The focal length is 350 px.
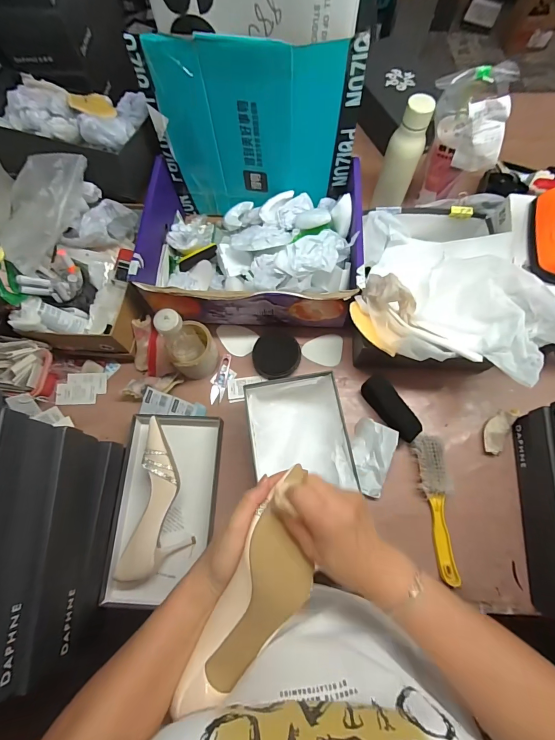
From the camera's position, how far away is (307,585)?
0.33 meters

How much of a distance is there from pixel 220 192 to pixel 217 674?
2.585 feet

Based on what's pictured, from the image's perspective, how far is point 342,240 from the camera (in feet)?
2.02

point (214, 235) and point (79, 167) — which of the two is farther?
point (214, 235)

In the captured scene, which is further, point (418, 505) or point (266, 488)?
point (418, 505)

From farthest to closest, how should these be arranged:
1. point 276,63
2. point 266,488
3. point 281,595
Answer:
point 276,63, point 266,488, point 281,595

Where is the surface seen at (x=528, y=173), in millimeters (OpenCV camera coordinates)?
(536, -419, 748)

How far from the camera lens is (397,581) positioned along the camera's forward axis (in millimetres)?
321

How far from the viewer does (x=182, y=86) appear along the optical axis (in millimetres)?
561

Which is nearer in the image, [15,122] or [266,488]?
[266,488]

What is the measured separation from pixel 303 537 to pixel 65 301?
1.970ft

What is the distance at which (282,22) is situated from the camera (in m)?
0.47

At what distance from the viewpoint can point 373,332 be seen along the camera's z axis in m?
0.57

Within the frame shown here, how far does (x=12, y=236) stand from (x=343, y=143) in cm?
58.9

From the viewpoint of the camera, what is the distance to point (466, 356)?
0.55 metres

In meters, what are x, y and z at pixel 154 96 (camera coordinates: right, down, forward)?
(-0.205, -0.458, 0.586)

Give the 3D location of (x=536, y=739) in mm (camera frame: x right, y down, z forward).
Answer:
(189, 270, 256)

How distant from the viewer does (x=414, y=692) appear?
249 millimetres

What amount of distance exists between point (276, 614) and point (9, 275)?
0.68 meters

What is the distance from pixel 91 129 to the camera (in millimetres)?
587

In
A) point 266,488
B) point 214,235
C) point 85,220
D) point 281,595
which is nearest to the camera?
point 281,595

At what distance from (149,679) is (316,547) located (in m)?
0.18

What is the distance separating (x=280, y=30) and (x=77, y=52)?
1.631ft
